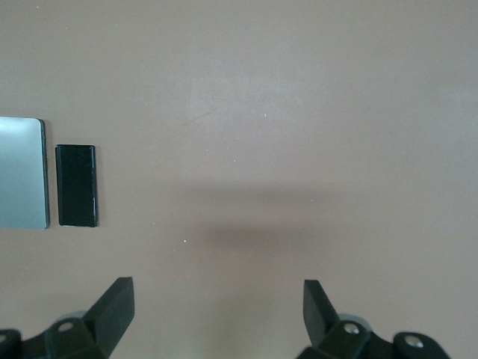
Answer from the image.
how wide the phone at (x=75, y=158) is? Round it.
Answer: 8 centimeters or so.
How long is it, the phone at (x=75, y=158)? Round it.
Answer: That's around 16 centimeters.
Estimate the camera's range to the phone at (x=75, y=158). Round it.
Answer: It's roughly 54 centimeters from the lens.
